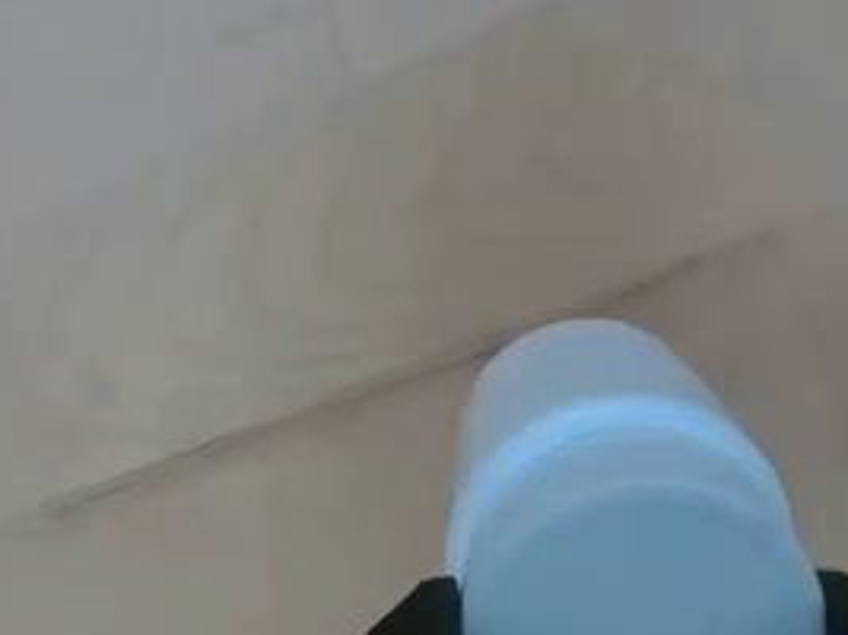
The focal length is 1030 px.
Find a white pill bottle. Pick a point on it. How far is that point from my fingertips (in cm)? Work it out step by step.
Where the fingertips would meet: pixel (624, 609), depth ~ 11.0 cm
White pill bottle: pixel (624, 563), depth ~ 9.5 cm
Forward = object depth - fingertip depth = 9.5 - 11.0 = -1.5 cm
Right of the fingertips ~ -0.1 cm
Down from the fingertips ~ -0.7 cm
Straight-line distance = sqrt(forward**2 + right**2 + down**2) = sqrt((-1.5)**2 + (-0.1)**2 + (-0.7)**2) = 1.7 cm
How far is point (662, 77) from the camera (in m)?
0.18
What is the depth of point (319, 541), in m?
0.20
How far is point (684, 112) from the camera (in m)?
0.19
